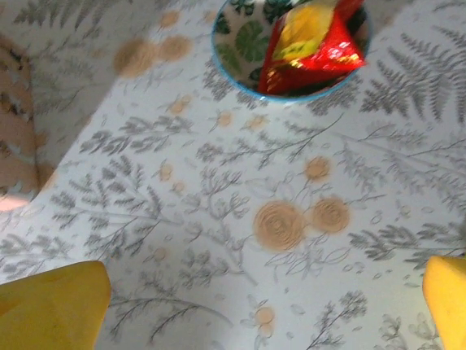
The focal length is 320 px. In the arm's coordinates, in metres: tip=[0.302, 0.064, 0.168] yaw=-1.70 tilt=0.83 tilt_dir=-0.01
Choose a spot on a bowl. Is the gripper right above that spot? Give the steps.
Bowl: at (246, 18)
Going straight down, the gripper lands at: (290, 278)
Offset right in the image ≈ -0.025 m
Offset up in the image ≈ 0.209 m
Image right, in the arm's axes = (cos(yaw), sin(yaw)) = (cos(-1.70), sin(-1.70)) = (-0.129, -0.992)
Image up, in the arm's axes = (-sin(yaw), cos(yaw)) = (0.992, -0.129)
Move = offset right × image right + offset up × image up = -0.025 × (-0.129, -0.992) + 0.209 × (0.992, -0.129) = (0.211, -0.002) m
Goal = tip + move = (0.302, 0.064) + (0.211, -0.002) = (0.513, 0.062) m
Length of the move = √(0.211² + (-0.002)²) = 0.211 m
Lined up (within 0.02 m)? 0.211 ≥ 0.02, so no
